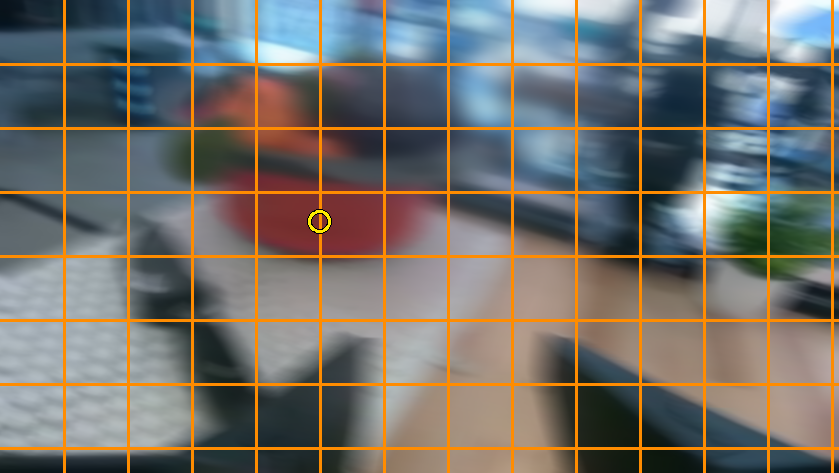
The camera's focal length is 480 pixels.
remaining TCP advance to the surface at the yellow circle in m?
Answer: approximately 0.170 meters
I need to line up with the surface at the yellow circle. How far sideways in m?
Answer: left by 0.068 meters
